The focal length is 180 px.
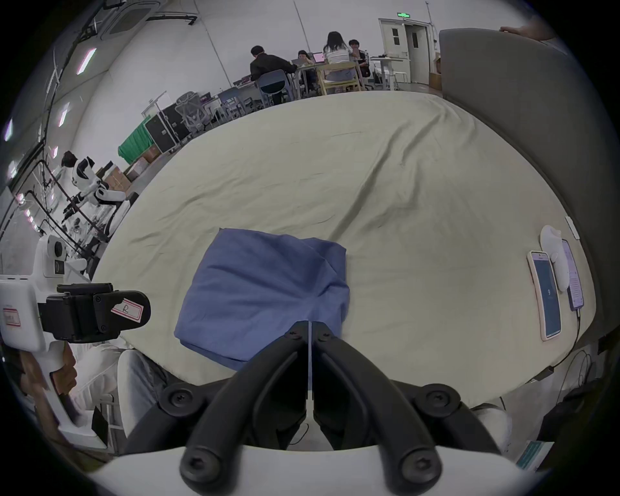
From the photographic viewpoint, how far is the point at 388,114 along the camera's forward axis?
1.784 feet

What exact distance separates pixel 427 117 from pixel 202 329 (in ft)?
2.906

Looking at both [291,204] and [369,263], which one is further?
[291,204]

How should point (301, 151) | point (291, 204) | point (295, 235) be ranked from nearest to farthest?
point (295, 235) < point (291, 204) < point (301, 151)

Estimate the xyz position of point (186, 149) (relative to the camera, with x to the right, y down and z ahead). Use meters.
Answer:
(-0.917, -0.736, 1.042)

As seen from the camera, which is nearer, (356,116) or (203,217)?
(203,217)

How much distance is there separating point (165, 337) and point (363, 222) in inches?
16.16

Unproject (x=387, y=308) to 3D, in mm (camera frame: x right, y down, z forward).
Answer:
(95, 74, 205)

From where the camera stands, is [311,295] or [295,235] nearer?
[311,295]

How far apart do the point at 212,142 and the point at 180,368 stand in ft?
3.647

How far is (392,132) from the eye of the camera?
0.441 meters

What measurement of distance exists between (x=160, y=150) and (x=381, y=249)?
240.95 inches

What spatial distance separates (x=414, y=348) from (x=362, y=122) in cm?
65.5

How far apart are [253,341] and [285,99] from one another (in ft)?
12.488

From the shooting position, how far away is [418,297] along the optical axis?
20.1cm

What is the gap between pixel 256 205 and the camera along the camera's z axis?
37.2 centimetres

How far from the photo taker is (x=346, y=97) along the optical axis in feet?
2.719

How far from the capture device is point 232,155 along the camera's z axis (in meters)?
0.604

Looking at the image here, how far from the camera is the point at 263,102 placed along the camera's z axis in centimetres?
225.8

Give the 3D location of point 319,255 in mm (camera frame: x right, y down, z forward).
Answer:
(12, 9, 221)

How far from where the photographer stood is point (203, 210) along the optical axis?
0.422m

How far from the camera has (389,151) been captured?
38.5cm

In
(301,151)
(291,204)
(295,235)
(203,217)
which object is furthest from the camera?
(301,151)
